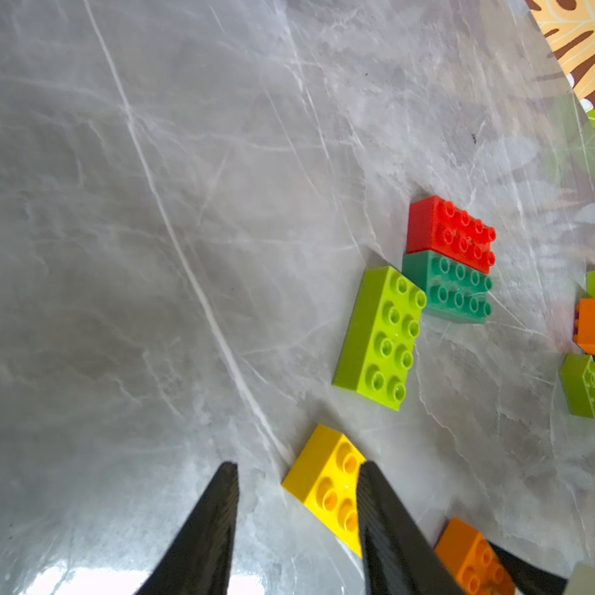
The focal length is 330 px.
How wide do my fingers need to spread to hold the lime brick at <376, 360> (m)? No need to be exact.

0.04 meters

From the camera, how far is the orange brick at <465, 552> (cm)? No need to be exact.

20 centimeters

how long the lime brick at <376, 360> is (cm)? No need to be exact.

6 centimeters

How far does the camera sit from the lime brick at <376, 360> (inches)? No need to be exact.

7 inches

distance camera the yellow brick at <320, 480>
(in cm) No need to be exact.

14 centimeters

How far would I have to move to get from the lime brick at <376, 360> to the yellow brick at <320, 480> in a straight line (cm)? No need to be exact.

6 centimeters

